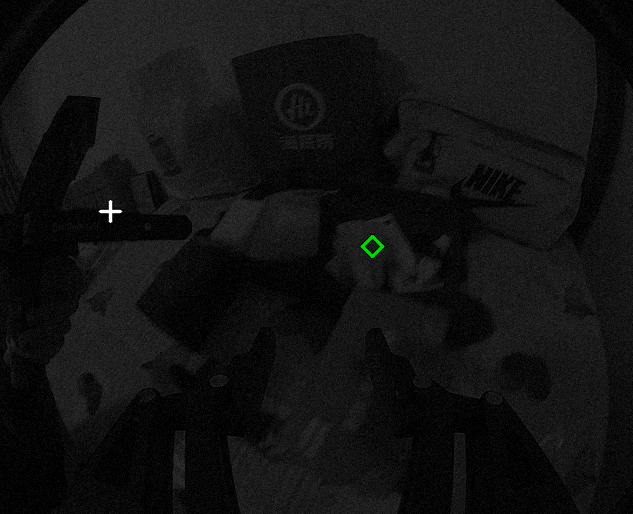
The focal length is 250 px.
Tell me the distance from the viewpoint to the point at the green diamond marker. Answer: 0.246 m
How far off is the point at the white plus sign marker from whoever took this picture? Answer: 0.100 m
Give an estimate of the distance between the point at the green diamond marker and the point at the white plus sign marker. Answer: 0.225 m
